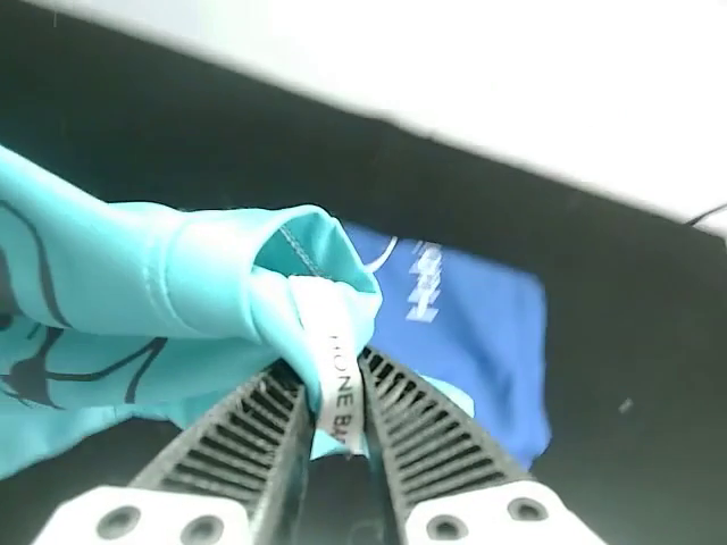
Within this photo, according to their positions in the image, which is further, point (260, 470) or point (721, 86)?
point (721, 86)

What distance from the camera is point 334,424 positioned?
4.49 inches

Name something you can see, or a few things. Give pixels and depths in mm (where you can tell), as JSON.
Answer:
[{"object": "teal shirt", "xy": [170, 283]}, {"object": "folded blue shirt", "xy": [465, 329], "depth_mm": 374}]

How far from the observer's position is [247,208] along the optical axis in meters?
0.395

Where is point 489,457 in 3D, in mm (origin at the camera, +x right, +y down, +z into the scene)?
(23, 33, 89)

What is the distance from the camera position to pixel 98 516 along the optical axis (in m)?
0.073

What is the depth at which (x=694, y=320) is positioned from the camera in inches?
19.06

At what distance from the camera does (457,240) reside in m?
0.441

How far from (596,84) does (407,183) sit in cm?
21.3

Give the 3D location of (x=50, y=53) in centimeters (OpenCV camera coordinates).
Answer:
(-23.7, -16.3, 39.9)

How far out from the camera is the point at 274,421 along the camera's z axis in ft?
0.329

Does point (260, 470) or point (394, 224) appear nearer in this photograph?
point (260, 470)

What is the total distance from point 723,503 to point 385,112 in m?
0.438

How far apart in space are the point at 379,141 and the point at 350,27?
0.108 m

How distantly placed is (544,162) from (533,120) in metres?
0.044

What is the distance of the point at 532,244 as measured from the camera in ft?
1.519

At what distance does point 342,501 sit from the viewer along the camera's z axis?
338mm
